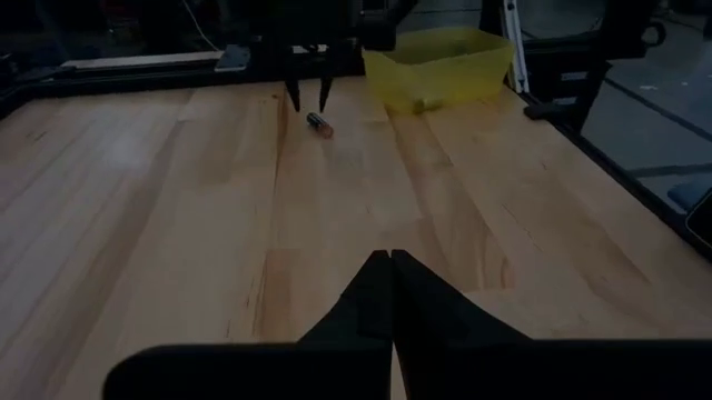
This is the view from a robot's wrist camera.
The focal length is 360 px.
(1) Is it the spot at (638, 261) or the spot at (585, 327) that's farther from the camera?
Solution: The spot at (638, 261).
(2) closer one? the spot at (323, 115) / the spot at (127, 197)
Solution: The spot at (127, 197).
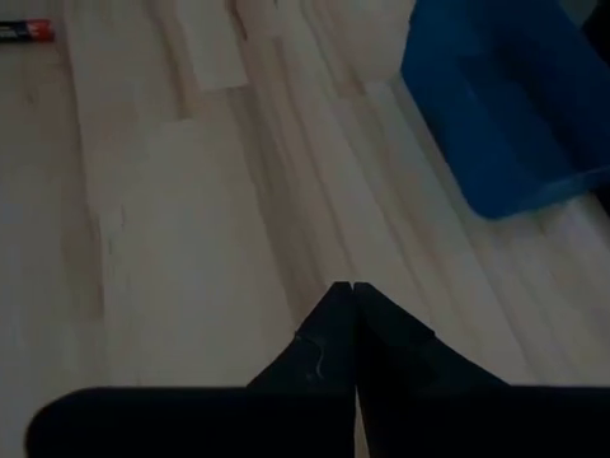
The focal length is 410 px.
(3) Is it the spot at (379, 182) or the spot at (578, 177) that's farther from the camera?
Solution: The spot at (379, 182).
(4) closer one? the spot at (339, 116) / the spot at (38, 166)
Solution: The spot at (38, 166).
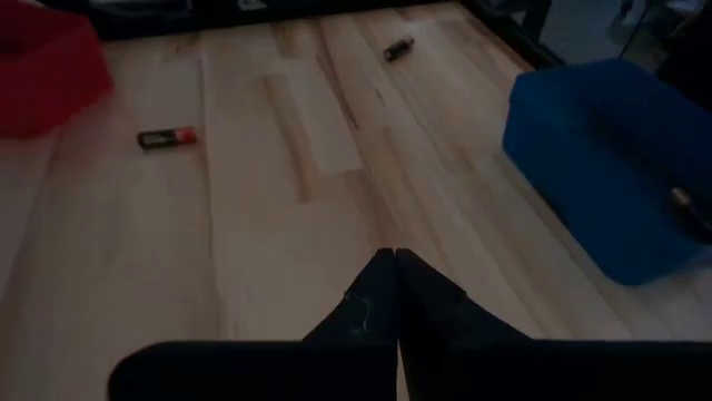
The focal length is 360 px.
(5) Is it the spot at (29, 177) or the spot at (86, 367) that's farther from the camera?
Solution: The spot at (29, 177).
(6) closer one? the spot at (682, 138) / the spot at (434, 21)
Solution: The spot at (682, 138).
